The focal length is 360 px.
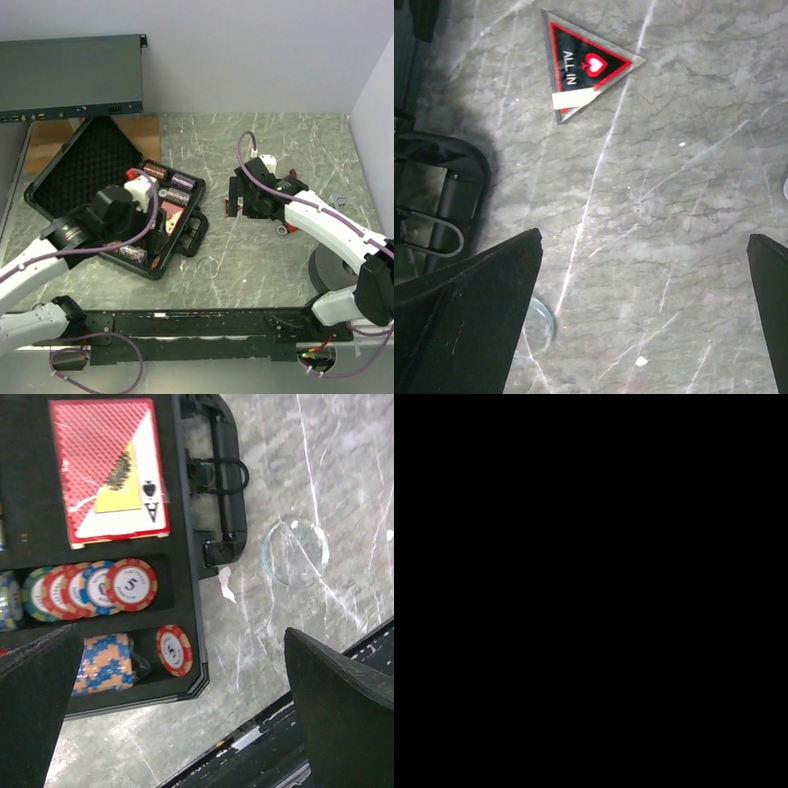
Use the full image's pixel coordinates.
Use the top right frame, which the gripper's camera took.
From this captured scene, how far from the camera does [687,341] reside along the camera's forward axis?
279mm

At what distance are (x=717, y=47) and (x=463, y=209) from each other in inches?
7.89

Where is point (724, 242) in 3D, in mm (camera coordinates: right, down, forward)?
(98, 34, 250)

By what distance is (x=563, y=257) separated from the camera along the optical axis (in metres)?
0.28

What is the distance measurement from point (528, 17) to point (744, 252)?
21.8 centimetres

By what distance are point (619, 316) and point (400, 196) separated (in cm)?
18.7

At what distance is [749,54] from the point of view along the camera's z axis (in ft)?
0.70

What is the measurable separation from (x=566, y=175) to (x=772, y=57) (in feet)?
0.52

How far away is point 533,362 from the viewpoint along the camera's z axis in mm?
311

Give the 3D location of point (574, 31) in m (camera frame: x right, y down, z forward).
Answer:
(-0.009, -0.103, 0.226)

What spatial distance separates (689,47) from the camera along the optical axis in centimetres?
21.9

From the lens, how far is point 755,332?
0.27 meters

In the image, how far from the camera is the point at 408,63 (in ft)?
0.76

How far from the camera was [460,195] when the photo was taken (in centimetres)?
25.6

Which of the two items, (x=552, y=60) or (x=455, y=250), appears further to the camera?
(x=455, y=250)

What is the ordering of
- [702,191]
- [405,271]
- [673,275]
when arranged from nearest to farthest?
[702,191] < [673,275] < [405,271]

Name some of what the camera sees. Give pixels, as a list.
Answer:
- case handle (425,205)

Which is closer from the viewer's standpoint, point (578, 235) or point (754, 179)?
point (754, 179)
